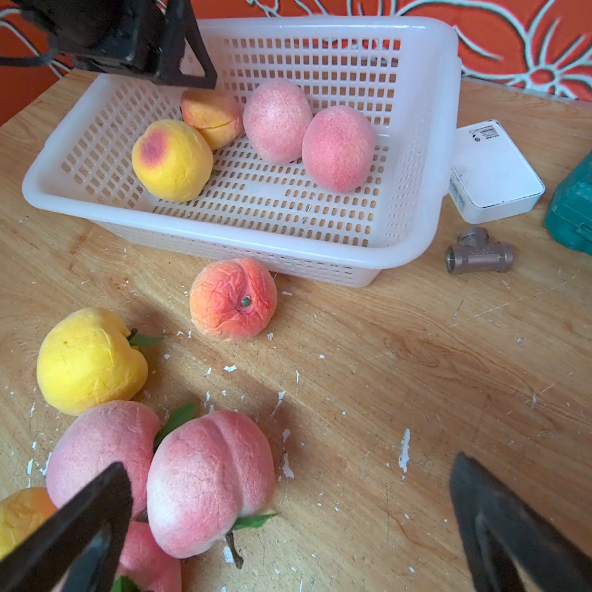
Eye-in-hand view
(1) Left/right offset of the yellow peach seen at (171, 155) with respect to the end effector?
A) right by 12.3 cm
B) left by 12.3 cm
Solution: B
(2) Left/right offset of the white box seen at (497, 188) with respect to the end effector?
A) left by 19.3 cm
B) right by 19.3 cm
Solution: B
(3) Left/right offset of the basket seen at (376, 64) with respect to the end effector?
A) left by 8.5 cm
B) right by 8.5 cm
Solution: B
(4) Left/right offset of the orange peach seen at (234, 299) with respect to the end effector?
A) left by 4.7 cm
B) right by 4.7 cm
Solution: A
